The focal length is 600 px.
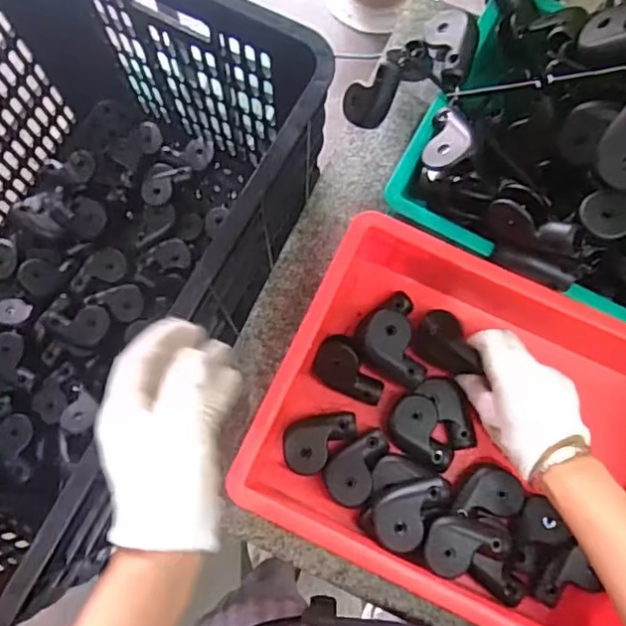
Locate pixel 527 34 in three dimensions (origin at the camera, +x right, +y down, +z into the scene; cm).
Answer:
(19.1, -24.8, 53.7)

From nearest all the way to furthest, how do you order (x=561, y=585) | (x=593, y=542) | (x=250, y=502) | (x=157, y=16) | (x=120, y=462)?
(x=120, y=462)
(x=593, y=542)
(x=250, y=502)
(x=561, y=585)
(x=157, y=16)

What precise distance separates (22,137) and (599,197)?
620 millimetres

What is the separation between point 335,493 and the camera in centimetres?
52.0

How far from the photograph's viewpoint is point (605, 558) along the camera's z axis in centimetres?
40.2

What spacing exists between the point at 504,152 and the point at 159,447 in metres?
0.40

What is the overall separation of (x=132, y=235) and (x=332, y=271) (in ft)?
1.03

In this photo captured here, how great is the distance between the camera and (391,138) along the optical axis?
0.62 metres

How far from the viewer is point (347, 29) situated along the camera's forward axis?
148.1cm

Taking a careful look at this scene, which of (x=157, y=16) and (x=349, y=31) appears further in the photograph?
(x=349, y=31)

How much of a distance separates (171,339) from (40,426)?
0.34 metres

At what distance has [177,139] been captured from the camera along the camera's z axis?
78.3 centimetres

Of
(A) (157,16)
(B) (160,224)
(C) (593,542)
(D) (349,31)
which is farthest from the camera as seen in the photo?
(D) (349,31)

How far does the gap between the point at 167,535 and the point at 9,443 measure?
387 mm

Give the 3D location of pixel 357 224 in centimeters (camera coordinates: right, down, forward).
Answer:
(3.8, -7.6, 51.2)

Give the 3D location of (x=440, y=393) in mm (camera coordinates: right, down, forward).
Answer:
(115, 73, 542)

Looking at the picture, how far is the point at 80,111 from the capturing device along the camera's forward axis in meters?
0.78

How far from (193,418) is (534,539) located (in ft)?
1.07

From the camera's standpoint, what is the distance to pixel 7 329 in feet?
2.16

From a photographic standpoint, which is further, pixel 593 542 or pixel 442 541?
pixel 442 541

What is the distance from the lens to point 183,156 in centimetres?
75.8

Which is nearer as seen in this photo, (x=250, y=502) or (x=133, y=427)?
(x=133, y=427)

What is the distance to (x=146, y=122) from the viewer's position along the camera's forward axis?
2.488 ft
